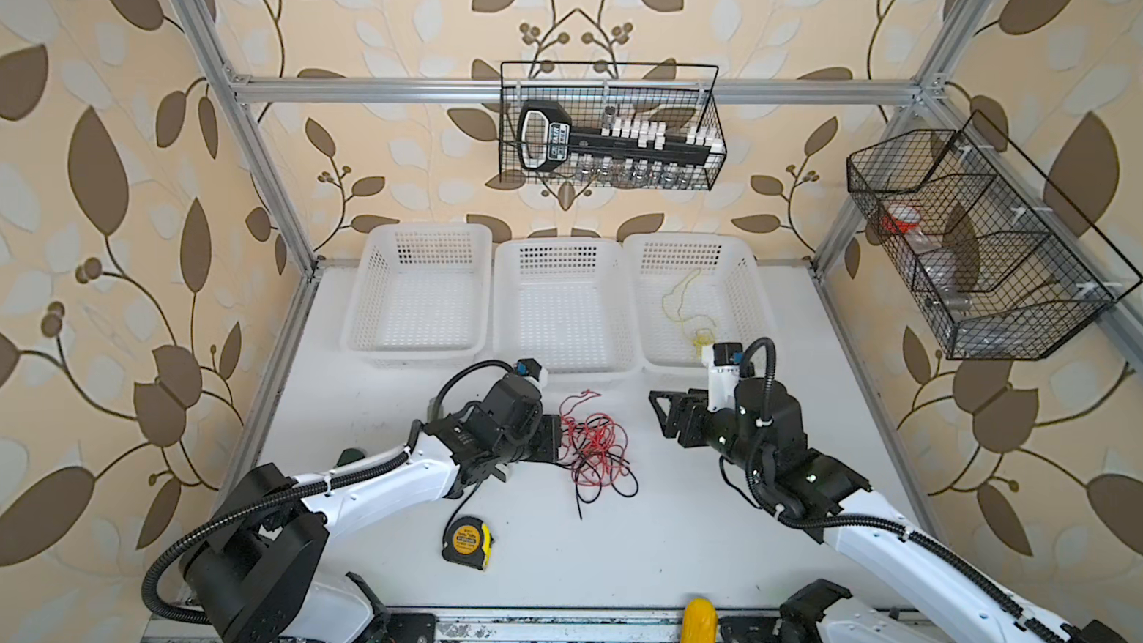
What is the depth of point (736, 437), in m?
0.639
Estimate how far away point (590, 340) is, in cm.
109.0
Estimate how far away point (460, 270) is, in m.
1.196
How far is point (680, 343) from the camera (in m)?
1.076
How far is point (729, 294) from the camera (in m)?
1.130
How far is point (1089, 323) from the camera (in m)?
0.629
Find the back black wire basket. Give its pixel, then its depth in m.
(605, 126), 0.831 m
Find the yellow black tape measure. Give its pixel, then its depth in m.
(468, 542), 0.816 m
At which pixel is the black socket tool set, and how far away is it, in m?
(635, 150), 0.837 m
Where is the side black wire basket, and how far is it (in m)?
(1002, 266), 0.737 m
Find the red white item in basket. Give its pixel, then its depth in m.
(903, 217), 0.819 m
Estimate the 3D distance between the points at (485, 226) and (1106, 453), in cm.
100.4
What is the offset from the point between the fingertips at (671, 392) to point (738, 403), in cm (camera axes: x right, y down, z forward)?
2.4, -1.4, -20.1
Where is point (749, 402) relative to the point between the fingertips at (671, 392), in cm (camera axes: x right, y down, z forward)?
3.6, -1.6, -20.3
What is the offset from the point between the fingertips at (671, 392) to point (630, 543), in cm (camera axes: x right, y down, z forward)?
-5.4, 24.0, 3.3
